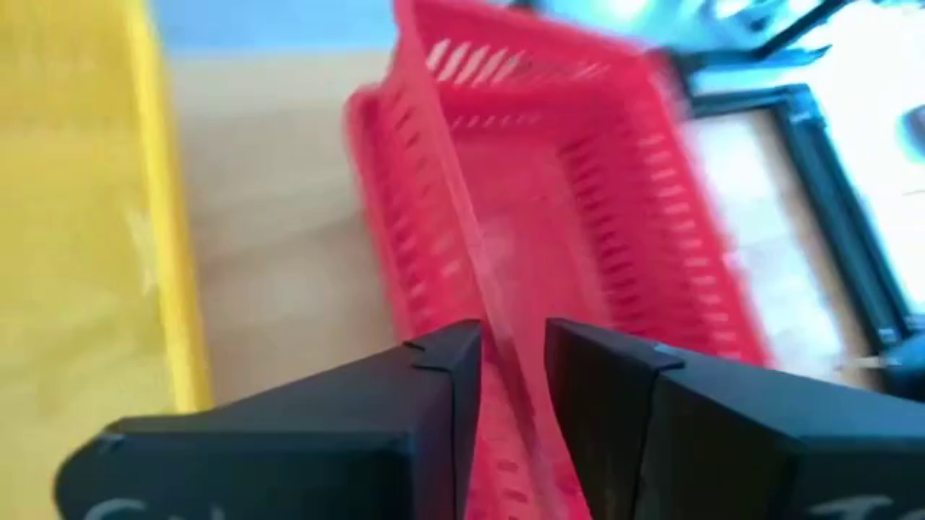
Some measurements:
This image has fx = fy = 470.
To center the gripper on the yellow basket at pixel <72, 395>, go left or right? Left!
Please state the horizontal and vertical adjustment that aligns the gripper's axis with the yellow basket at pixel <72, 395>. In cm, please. It's 13.2 cm left and 3.2 cm down.
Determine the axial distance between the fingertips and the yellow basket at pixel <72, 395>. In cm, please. 2.4 cm or so.
